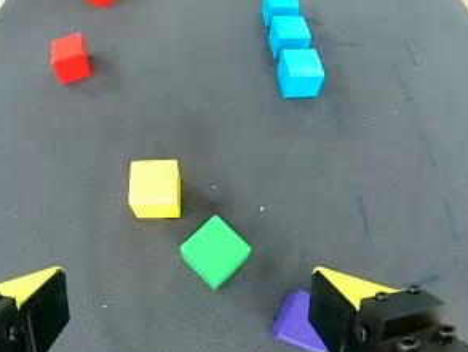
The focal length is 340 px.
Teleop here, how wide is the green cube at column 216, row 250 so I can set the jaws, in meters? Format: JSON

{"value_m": 0.032}

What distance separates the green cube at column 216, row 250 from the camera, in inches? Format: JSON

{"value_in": 7.4}

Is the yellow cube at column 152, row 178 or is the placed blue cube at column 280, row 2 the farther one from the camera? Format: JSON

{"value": "placed blue cube"}

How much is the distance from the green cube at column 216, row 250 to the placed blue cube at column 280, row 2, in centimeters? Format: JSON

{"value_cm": 23.8}

